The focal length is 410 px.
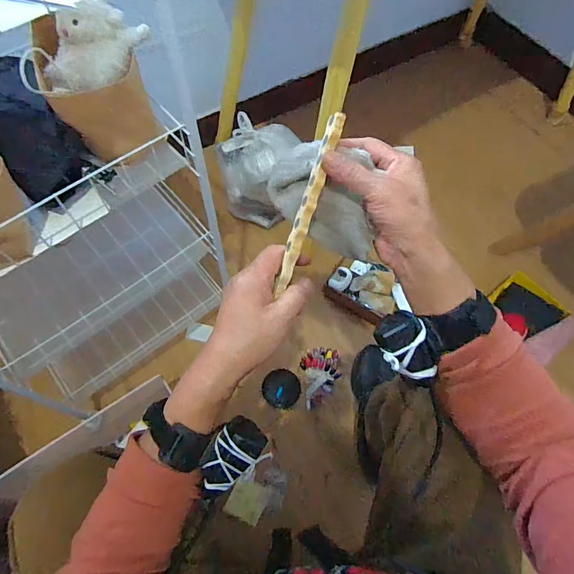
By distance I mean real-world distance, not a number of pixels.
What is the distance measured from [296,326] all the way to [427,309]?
0.624 m

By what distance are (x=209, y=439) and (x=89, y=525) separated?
12.0 cm

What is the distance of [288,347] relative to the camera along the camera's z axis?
3.034 ft

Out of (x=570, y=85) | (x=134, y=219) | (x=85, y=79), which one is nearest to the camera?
(x=85, y=79)

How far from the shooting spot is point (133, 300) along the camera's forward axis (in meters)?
0.666

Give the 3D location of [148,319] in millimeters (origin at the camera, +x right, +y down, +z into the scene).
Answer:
(-303, 70, 898)

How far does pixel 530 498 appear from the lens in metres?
0.328

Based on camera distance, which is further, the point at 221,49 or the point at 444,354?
the point at 221,49

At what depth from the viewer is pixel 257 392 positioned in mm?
889

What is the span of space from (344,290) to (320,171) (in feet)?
1.951

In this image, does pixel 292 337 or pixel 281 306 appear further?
pixel 292 337

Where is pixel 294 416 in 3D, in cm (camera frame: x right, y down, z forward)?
(1.6, 27.8, 87.8)

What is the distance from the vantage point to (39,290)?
26.97 inches

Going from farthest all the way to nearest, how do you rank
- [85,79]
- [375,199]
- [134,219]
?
1. [134,219]
2. [85,79]
3. [375,199]

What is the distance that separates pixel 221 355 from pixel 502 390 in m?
0.240

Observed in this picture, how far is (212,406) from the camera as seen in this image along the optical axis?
0.338 metres

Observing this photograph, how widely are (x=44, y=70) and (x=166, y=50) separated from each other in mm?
610

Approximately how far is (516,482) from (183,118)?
1.038m

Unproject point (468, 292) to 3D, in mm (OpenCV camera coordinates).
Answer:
(152, 5, 342)

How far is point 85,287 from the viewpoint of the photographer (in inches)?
28.04

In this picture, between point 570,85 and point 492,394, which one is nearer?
point 492,394

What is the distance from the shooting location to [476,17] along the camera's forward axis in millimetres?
1322

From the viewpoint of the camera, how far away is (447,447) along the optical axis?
44.8cm
